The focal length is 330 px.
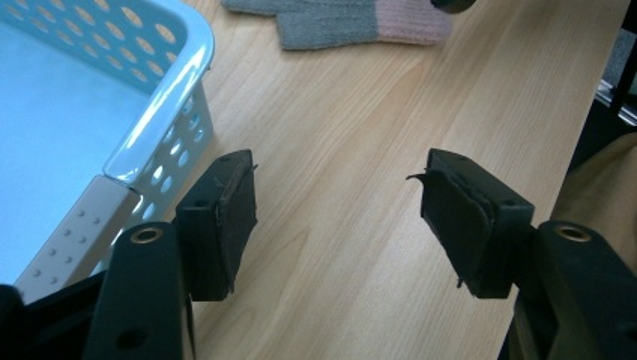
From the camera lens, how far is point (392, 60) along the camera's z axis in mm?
226

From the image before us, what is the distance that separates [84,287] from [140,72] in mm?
136

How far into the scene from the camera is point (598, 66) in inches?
9.87

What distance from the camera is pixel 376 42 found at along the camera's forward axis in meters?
0.228

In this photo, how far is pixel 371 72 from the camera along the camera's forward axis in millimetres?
220

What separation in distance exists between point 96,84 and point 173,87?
0.116 m

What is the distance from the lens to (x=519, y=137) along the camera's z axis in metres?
0.222

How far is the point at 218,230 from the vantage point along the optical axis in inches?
2.99

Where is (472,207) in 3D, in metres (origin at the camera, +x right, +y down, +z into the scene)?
(0.038, 0.007, 0.081)

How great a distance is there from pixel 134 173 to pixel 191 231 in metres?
0.037

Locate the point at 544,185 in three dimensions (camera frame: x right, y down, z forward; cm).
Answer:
(14.9, 0.3, 21.4)

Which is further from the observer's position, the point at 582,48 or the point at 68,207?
the point at 582,48

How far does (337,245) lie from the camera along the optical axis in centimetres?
18.3

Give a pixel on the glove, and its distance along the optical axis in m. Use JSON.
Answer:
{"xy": [353, 23], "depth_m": 0.222}

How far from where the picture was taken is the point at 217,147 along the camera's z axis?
189 millimetres

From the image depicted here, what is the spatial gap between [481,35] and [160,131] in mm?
242

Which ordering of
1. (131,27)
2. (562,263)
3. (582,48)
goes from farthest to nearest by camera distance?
(582,48)
(131,27)
(562,263)

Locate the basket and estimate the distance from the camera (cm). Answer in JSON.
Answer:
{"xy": [161, 96], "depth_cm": 10.6}

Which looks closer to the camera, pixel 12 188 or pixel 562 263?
pixel 562 263
